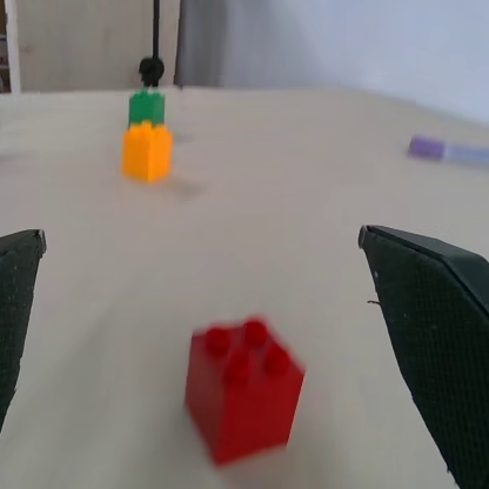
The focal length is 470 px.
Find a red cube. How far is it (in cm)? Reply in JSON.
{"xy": [243, 389], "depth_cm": 14.5}
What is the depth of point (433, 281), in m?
0.076
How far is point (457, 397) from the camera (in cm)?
6.9
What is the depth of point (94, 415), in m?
0.175
